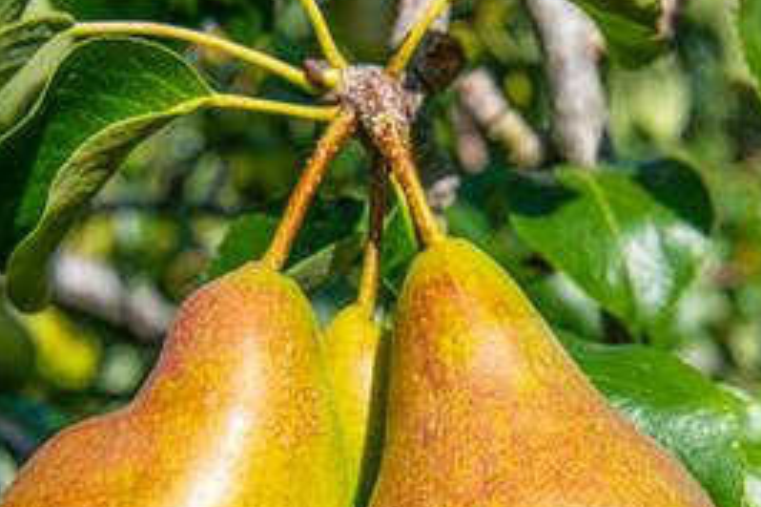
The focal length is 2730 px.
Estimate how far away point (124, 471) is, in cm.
49.4
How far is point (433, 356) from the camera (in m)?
0.51
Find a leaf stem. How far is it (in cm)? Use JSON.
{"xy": [207, 44], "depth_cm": 54.6}
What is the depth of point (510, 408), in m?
0.50
